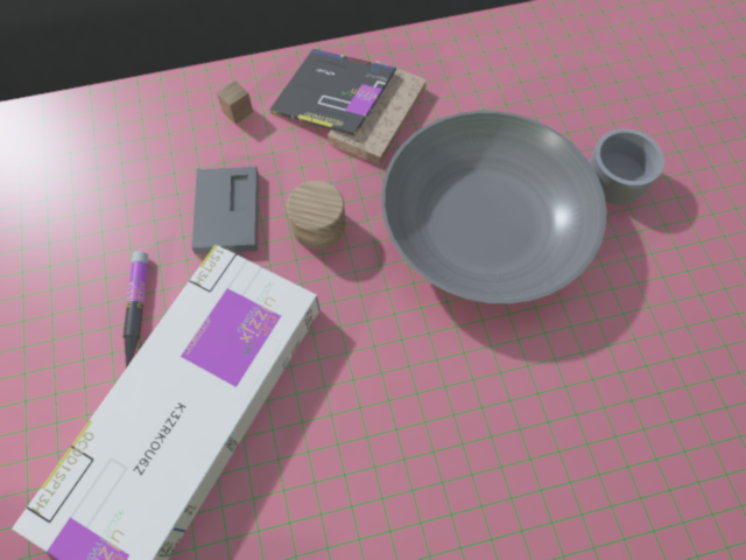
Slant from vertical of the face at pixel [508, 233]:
90 degrees
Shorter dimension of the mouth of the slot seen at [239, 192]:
0.014 meters
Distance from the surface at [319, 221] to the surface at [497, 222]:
0.147 meters
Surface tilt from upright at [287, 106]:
79 degrees
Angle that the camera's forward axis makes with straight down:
24 degrees
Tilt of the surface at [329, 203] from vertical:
90 degrees
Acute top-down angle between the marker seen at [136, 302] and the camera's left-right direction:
87 degrees
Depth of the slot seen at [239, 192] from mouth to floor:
0.003 meters
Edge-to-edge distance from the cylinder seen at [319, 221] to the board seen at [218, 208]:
0.028 meters
